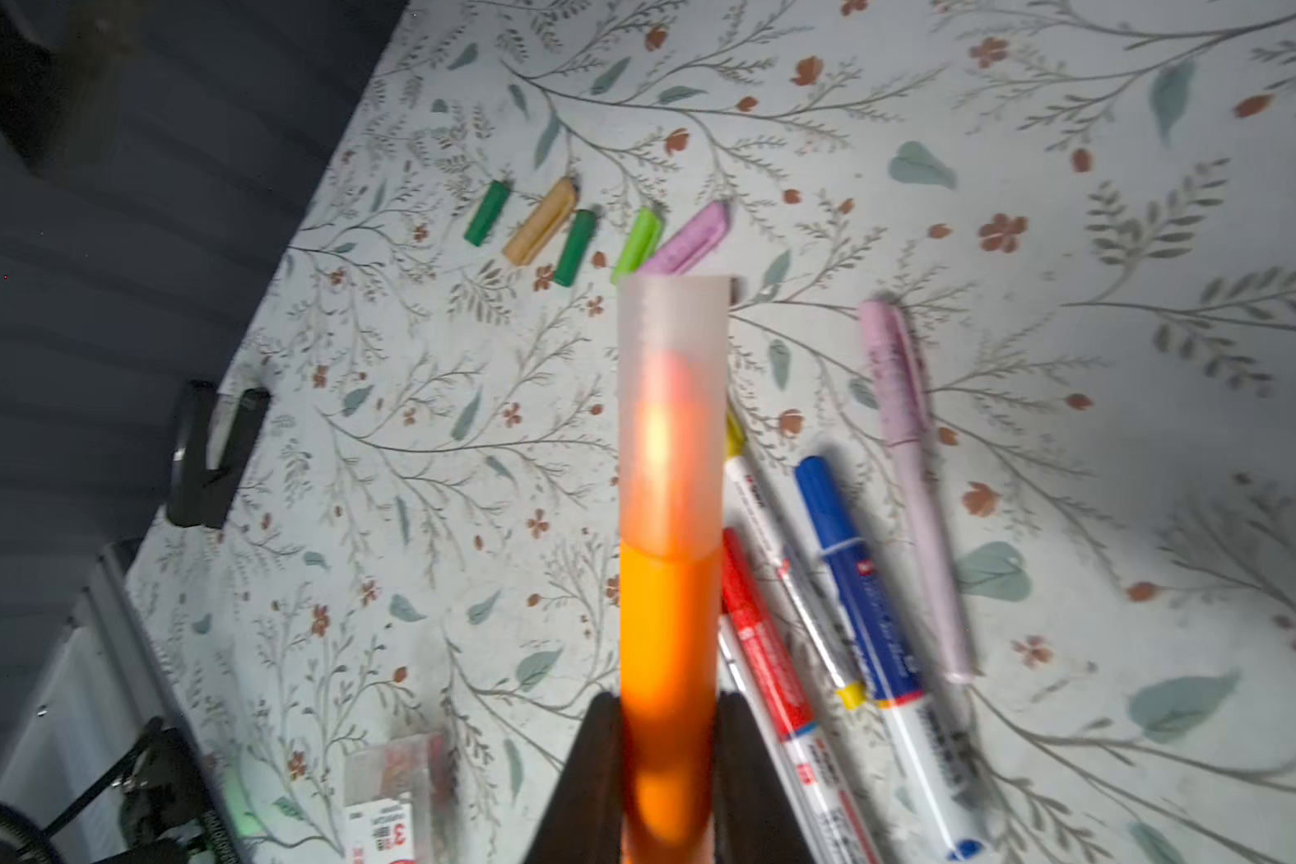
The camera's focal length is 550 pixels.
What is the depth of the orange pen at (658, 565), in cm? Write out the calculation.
Real size ≈ 1.4 cm
Endpoints: (619, 564), (721, 567)
Size in the image = √((721 − 619)² + (567 − 564)²) = 102 px
Depth = focal length × real size / size in the image = 550 × 1.4 / 102 = 7.5 cm
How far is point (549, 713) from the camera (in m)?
0.27
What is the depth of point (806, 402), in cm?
24.4
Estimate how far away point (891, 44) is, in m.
0.26
